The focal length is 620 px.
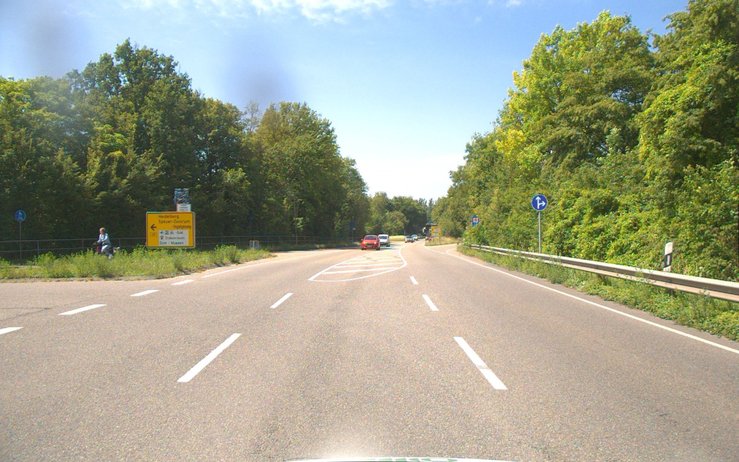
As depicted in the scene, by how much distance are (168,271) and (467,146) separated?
154 feet

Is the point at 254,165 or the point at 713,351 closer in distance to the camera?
the point at 713,351

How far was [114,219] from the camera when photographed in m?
40.7

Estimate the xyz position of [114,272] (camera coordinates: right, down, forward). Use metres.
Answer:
(-8.07, 1.32, 19.25)

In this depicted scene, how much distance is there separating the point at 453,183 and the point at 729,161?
160 ft

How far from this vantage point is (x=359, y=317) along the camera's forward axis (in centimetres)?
1073

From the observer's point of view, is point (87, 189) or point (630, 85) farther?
point (87, 189)

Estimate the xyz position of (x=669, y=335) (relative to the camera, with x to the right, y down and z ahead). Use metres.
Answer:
(4.33, 1.52, 9.18)

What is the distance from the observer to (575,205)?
2455cm

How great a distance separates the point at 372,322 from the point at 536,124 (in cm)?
2336

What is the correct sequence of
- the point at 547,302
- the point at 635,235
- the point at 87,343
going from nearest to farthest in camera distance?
1. the point at 87,343
2. the point at 547,302
3. the point at 635,235

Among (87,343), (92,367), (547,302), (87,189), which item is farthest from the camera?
(87,189)

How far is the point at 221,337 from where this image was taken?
853cm

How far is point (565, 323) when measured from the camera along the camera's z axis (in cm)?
1020

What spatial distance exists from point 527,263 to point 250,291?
38.5ft

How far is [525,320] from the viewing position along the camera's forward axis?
10561 mm

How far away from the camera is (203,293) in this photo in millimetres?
14450

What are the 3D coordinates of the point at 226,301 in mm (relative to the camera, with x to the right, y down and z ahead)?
(-3096, 1472, 12935)

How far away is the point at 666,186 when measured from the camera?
18.4m

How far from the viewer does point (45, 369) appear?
6590mm

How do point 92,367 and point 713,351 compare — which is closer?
point 92,367

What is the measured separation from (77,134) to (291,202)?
1258 inches

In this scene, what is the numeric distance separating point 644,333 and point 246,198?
159ft
